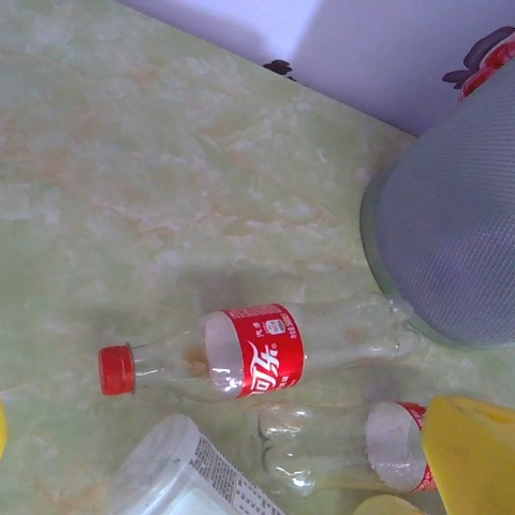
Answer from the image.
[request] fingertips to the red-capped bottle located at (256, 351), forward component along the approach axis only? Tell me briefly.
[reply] Around 137 mm to go.
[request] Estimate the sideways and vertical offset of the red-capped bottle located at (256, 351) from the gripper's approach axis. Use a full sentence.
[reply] It's 27 mm right and 111 mm down in the gripper's frame.
